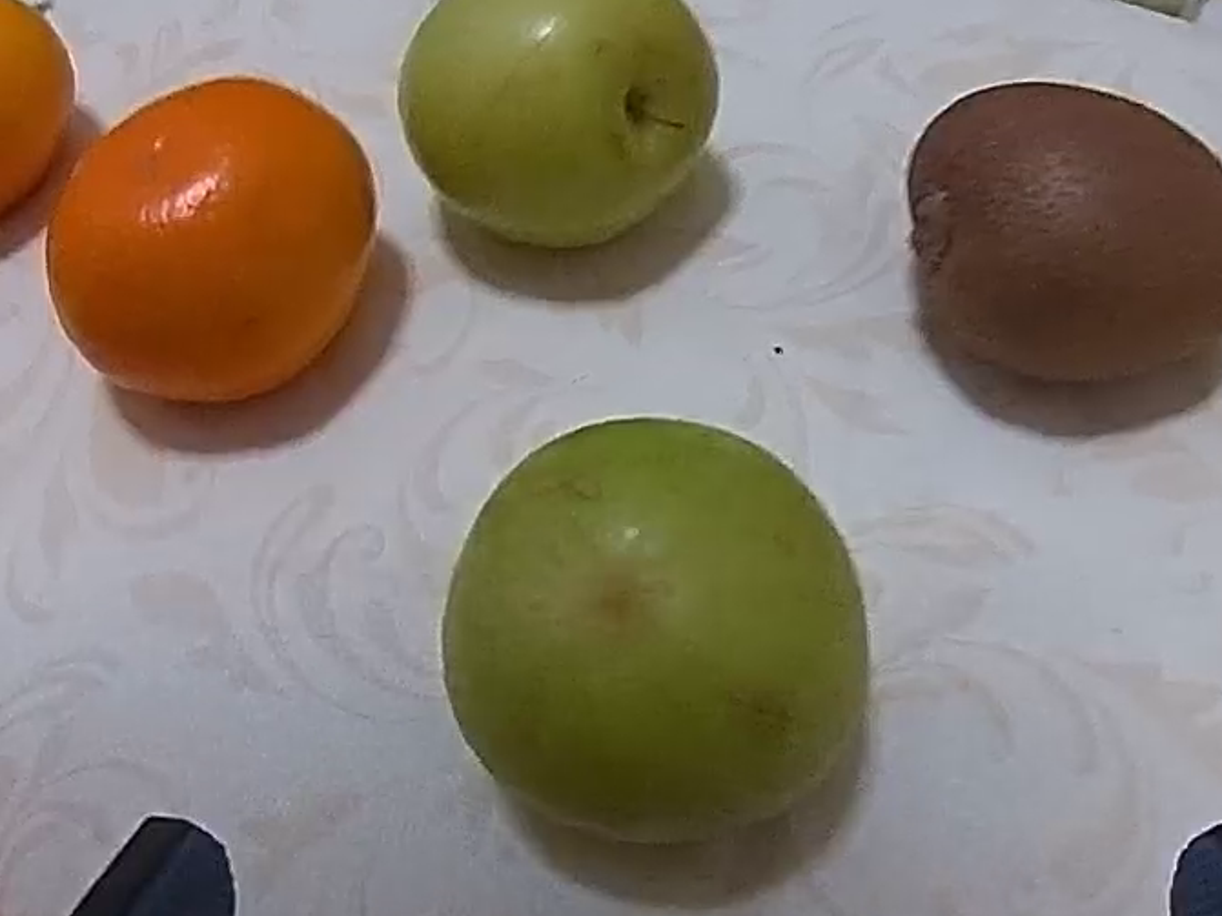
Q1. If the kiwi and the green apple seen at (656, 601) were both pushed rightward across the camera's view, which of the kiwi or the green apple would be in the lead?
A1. the kiwi

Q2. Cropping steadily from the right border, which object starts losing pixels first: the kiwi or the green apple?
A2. the kiwi

